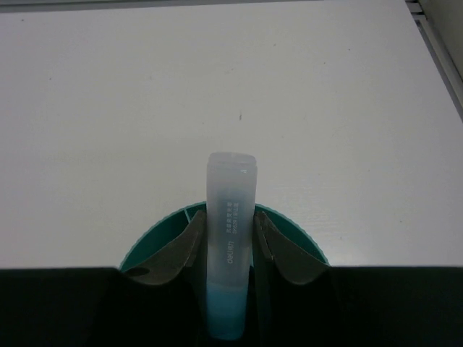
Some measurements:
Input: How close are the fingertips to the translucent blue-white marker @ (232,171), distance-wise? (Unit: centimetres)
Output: Around 3 cm to the translucent blue-white marker @ (232,171).
